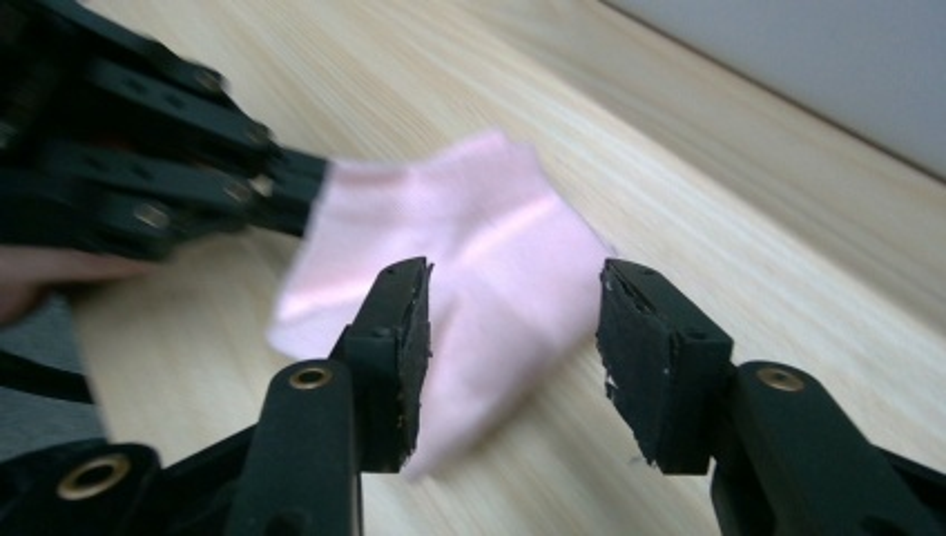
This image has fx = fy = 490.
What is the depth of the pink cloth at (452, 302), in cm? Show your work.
Actual span ≈ 9.1 cm
Opposite edges: (331, 171), (530, 385)
Apparent span = √((530 − 331)² + (385 − 171)²) = 292 px
Depth = focal length × actual span / apparent span = 490 × 9.1 / 292 = 15.3 cm
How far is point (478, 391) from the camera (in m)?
0.130
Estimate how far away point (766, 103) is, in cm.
17.3
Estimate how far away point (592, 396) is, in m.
0.143
